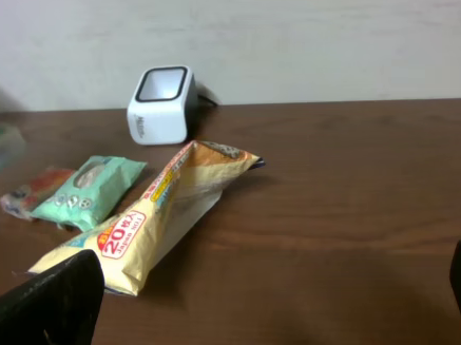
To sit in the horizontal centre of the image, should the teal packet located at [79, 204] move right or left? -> right
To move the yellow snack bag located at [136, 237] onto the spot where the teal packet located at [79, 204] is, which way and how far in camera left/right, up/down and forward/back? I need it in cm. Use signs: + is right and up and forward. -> (-10.3, 0.8, 10.9)
